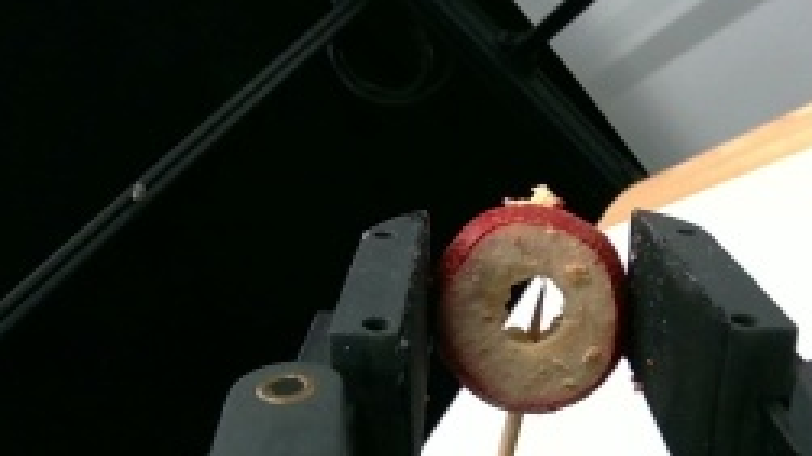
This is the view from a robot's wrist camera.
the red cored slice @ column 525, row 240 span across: 0.025 meters.
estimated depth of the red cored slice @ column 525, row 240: 0.098 meters.
